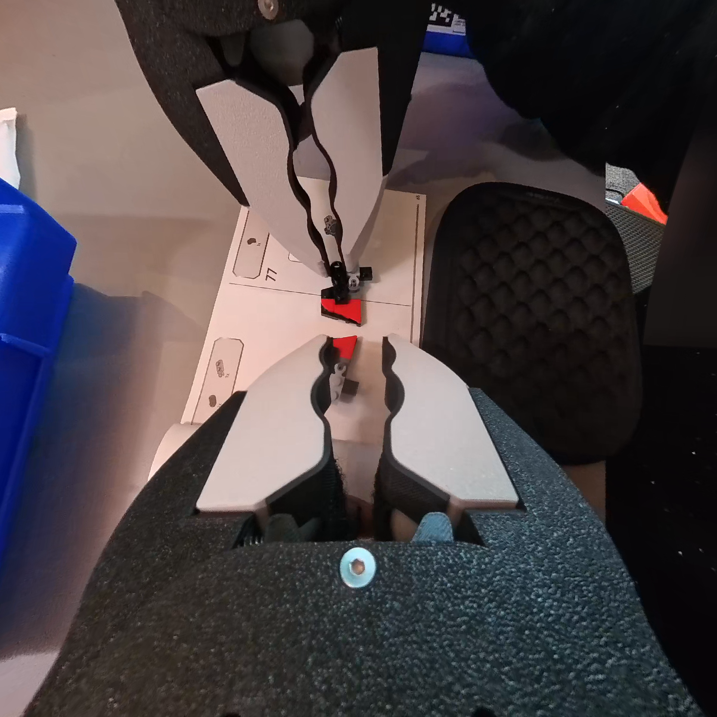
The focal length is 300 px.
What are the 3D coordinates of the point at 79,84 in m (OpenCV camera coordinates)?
(-0.210, -0.206, 0.226)

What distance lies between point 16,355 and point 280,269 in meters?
0.128

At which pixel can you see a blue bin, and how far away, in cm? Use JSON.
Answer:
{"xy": [27, 310], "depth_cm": 13.3}

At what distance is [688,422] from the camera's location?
0.498 feet

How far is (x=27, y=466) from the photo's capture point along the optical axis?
0.150 meters

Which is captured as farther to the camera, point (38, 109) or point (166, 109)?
point (38, 109)

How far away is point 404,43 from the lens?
0.337ft

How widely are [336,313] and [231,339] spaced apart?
64 mm

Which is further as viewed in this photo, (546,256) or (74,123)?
(74,123)

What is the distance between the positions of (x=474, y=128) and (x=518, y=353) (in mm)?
200

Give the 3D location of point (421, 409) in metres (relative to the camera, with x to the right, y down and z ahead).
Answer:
(0.018, 0.015, 0.087)

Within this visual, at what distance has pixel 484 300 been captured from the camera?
0.585 feet

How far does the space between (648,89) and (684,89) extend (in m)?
0.017

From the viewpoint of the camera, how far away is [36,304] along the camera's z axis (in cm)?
13.7

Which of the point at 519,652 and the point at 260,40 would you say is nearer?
the point at 519,652

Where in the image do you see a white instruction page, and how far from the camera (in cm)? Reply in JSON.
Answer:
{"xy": [272, 322], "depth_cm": 18.3}

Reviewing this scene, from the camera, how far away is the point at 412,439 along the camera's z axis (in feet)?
0.254

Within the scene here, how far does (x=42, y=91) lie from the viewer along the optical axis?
8.72 inches

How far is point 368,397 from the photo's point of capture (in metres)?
0.172
